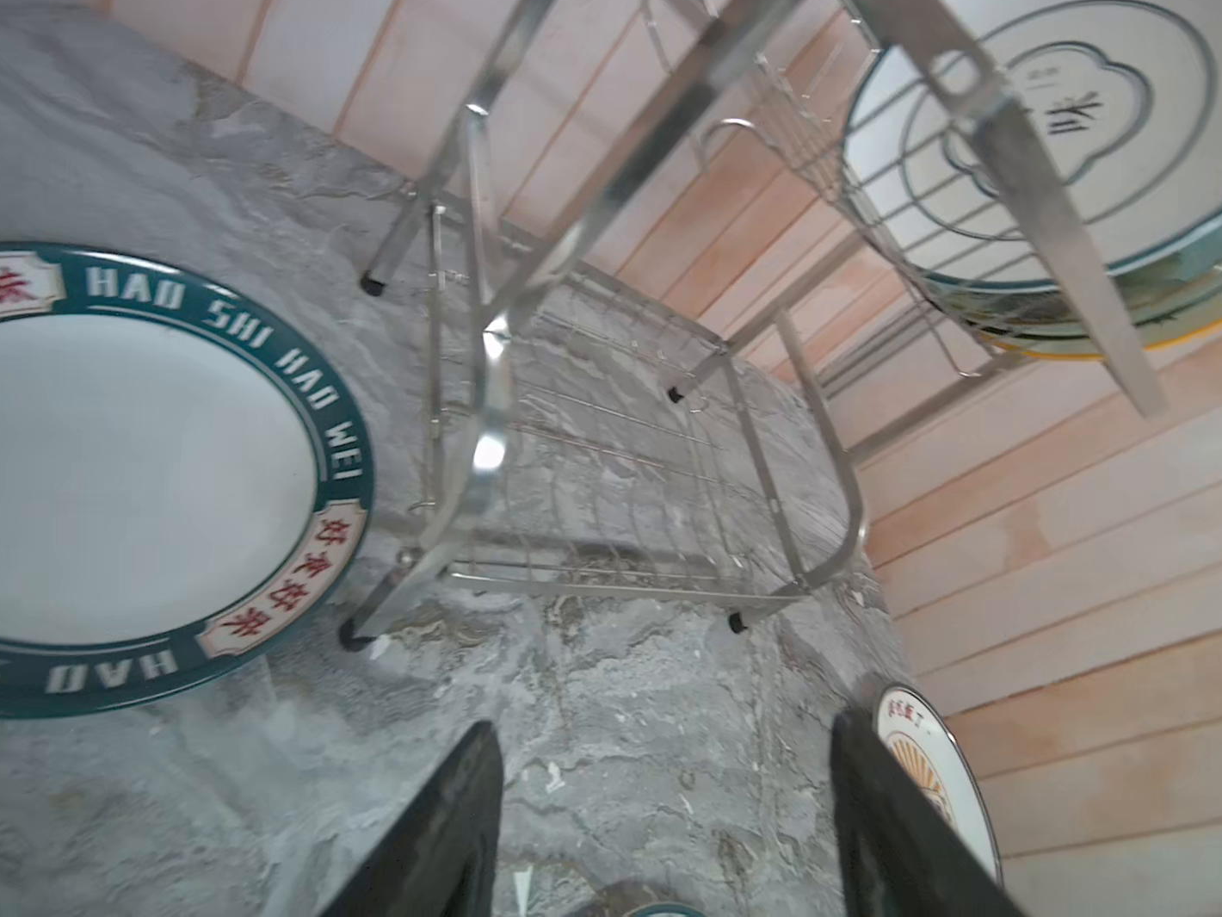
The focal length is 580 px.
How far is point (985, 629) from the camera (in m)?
0.69
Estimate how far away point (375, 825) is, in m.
0.26
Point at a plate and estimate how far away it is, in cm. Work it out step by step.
Position in the image: (117, 455)
Endpoints: (114, 254), (114, 708)
Size in pixels = 708 − 254 = 454 px
True size ≈ 19.6 cm
Depth = focal length × true size / size in pixels = 580 × 19.6 / 454 = 25.0 cm
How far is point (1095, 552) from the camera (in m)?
0.64
